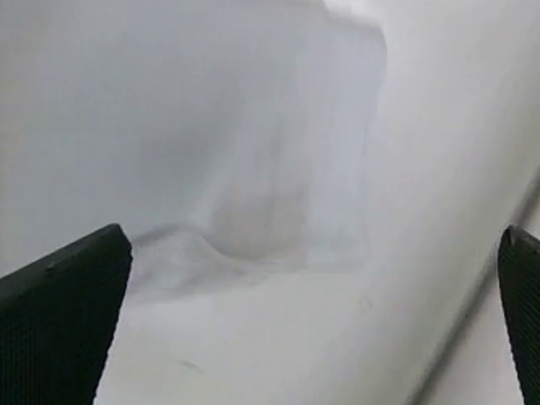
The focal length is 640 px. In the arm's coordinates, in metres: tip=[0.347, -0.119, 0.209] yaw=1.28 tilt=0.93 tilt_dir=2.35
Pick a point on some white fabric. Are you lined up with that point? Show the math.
White fabric: at (189, 109)
Going straight down, the gripper lands at: (110, 161)
Gap right in the picture ≈ 0.042 m
Gap up in the picture ≈ 0.025 m
Picture right, in the arm's axes = (cos(yaw), sin(yaw)) = (cos(1.28), sin(1.28)) = (0.287, 0.958)
Picture up, in the arm's axes = (-sin(yaw), cos(yaw)) = (-0.958, 0.287)
Move = gap right · picture right + gap up · picture up = 0.042 · (0.287, 0.958) + 0.025 · (-0.958, 0.287) = (-0.012, 0.047) m
New position = tip + move = (0.347, -0.119) + (-0.012, 0.047) = (0.335, -0.072) m
Distance to move = √((-0.012)² + 0.047²) = 0.049 m
Lined up (within 0.02 m)? 0.049 ≥ 0.02, so no
